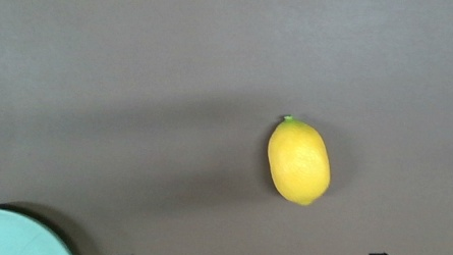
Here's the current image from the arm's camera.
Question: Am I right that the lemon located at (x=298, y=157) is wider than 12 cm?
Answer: No

